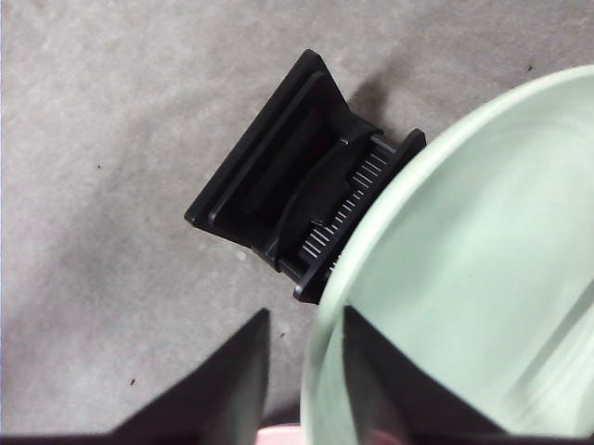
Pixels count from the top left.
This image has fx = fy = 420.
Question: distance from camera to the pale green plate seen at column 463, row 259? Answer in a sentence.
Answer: In this image, the depth of the pale green plate seen at column 463, row 259 is roughly 6.2 inches.

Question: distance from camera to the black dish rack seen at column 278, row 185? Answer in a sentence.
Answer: In this image, the depth of the black dish rack seen at column 278, row 185 is roughly 9.9 inches.

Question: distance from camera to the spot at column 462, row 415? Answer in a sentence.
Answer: In this image, the depth of the spot at column 462, row 415 is roughly 2.7 inches.

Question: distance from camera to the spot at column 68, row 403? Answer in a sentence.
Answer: In this image, the depth of the spot at column 68, row 403 is roughly 12.7 inches.

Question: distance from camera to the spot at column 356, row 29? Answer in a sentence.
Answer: In this image, the depth of the spot at column 356, row 29 is roughly 12.2 inches.

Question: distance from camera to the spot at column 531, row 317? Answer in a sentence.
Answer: In this image, the depth of the spot at column 531, row 317 is roughly 7.5 inches.

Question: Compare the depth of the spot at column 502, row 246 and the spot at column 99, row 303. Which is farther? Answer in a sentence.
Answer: For the spot at column 502, row 246 versus the spot at column 99, row 303, the deeper object is the spot at column 99, row 303.

